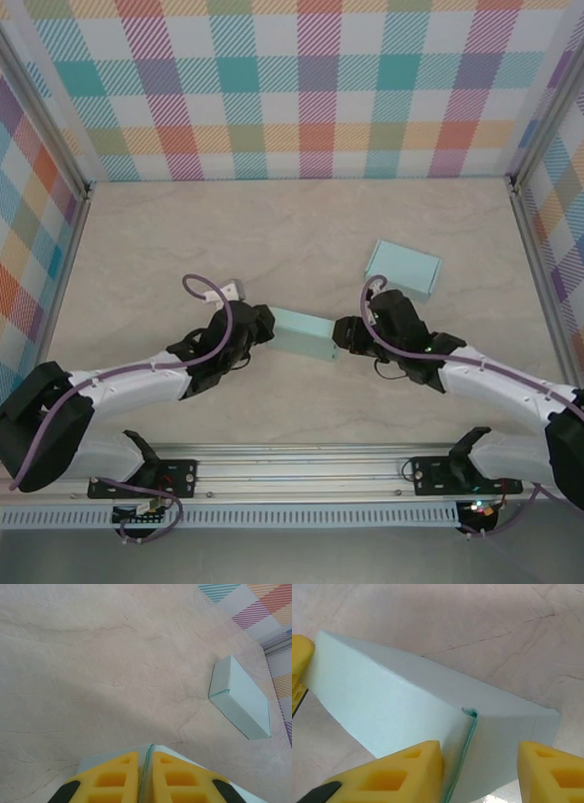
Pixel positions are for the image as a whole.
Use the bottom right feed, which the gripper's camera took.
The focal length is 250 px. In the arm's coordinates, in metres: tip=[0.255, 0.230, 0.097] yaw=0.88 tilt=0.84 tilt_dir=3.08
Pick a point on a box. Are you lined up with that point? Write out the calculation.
Box: pixel (401, 691)
Where the gripper would land if it went straight down: (480, 754)
Offset right in the picture ≈ -0.040 m
Offset up in the picture ≈ 0.025 m
Picture right, in the arm's axes = (cos(yaw), sin(yaw)) = (cos(0.88), sin(0.88)) = (0.637, 0.771)
Picture up, in the arm's axes = (-sin(yaw), cos(yaw)) = (-0.771, 0.637)
Move = offset right × picture right + offset up × picture up = -0.040 × (0.637, 0.771) + 0.025 × (-0.771, 0.637) = (-0.045, -0.015) m
Target = tip + move = (0.255, 0.230) + (-0.045, -0.015) = (0.210, 0.215) m
Distance to move = √((-0.045)² + (-0.015)²) = 0.047 m
Lined up (within 0.02 m)? 0.047 ≥ 0.02, so no
